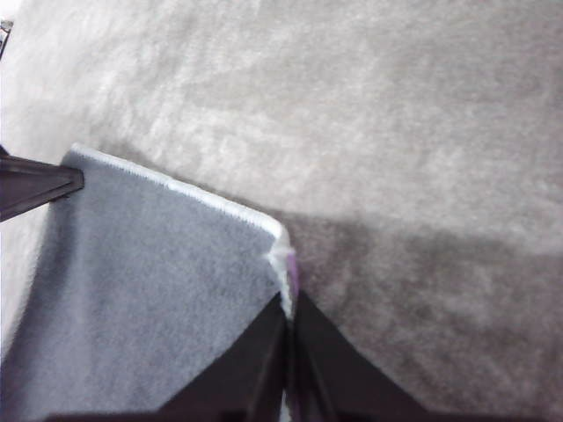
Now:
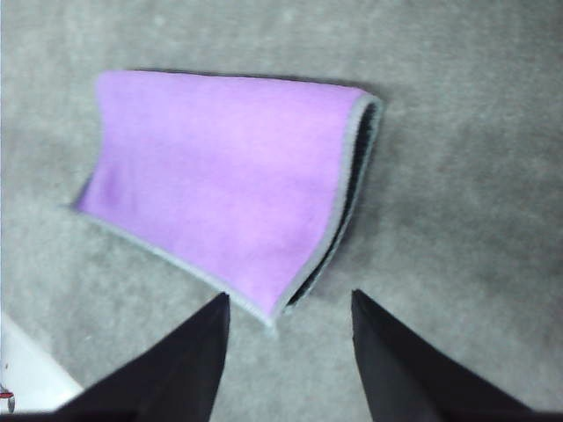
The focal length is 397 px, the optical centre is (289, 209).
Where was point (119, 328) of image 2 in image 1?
out of view
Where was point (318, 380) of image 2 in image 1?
out of view
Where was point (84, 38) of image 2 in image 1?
[30, 257]
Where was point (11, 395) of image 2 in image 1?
out of view
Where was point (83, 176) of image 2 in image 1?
out of view
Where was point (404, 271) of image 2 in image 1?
out of view
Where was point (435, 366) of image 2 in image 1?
on the gripper
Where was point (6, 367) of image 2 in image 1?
out of view
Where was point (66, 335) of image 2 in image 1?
out of view
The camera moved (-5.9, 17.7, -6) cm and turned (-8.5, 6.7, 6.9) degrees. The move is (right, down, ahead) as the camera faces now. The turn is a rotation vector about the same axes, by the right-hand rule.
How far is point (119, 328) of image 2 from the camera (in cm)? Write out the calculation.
In image 1: out of view, so can't triangulate
Estimated depth ≈ 30.7 cm
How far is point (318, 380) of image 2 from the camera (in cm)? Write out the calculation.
In image 1: out of view, so can't triangulate
Estimated depth ≈ 20.3 cm
